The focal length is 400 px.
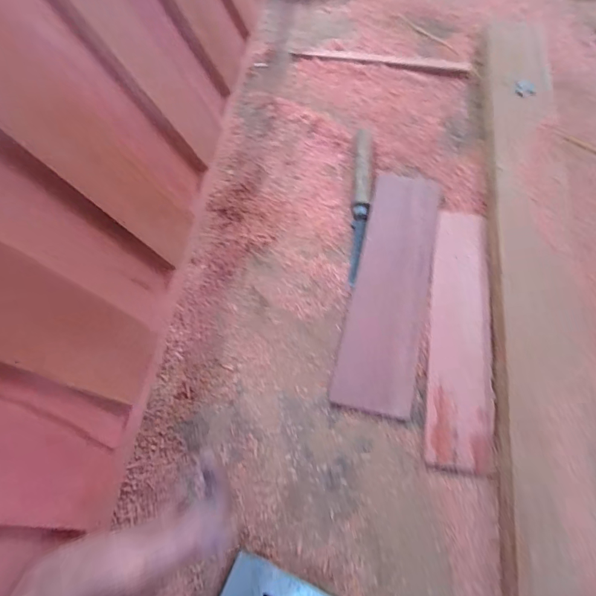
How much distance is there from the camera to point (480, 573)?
1.287 feet

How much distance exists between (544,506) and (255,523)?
0.29 meters

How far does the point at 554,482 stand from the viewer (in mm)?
387

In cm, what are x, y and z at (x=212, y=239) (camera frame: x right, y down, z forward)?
(-12.5, -8.7, 58.8)

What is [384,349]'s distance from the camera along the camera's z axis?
496 millimetres

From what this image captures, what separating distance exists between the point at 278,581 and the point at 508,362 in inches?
13.24

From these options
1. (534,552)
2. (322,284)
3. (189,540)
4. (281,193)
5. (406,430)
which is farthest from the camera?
(281,193)

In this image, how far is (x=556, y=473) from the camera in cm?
39.1

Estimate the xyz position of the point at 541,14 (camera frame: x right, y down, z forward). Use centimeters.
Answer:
(51.6, -60.0, 81.4)

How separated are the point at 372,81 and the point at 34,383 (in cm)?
72.2

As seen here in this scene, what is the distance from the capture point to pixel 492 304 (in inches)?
20.28

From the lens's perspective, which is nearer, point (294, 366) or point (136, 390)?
point (136, 390)

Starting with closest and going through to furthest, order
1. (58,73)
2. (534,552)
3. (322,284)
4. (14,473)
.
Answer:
1. (14,473)
2. (58,73)
3. (534,552)
4. (322,284)

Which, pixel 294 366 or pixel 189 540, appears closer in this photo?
pixel 189 540

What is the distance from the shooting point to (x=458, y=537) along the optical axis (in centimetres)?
40.8

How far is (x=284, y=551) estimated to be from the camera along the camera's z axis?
1.359ft

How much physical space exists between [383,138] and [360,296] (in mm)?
309

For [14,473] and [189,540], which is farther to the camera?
[14,473]

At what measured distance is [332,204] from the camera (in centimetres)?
61.1

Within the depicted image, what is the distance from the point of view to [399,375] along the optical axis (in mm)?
476

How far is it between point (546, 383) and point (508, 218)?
0.715 ft

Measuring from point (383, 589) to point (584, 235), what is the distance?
20.69 inches

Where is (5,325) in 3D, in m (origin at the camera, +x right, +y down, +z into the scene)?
(-0.196, 0.018, 0.273)
